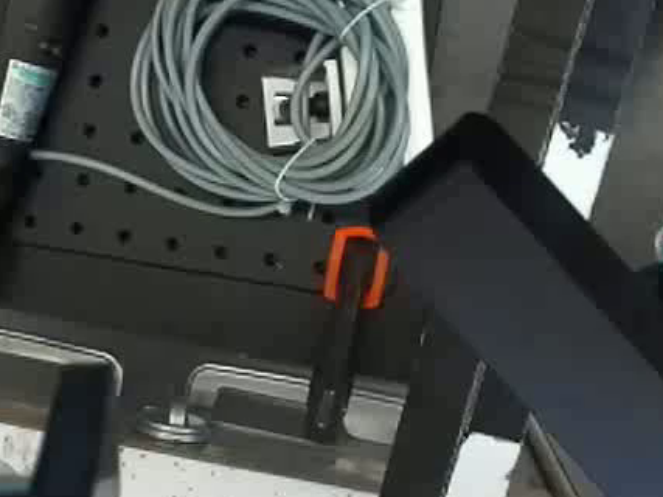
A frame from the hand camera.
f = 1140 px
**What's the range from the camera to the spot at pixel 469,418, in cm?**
About 57.3 cm from the camera.

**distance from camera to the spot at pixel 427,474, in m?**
Close to 0.579 m.

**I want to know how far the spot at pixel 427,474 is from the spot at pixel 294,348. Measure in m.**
roughly 0.093 m

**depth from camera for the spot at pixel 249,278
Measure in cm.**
I'd say 56.9 cm.

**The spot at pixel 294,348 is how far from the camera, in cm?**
57.6 cm, roughly.

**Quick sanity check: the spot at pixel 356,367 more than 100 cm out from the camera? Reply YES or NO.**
NO

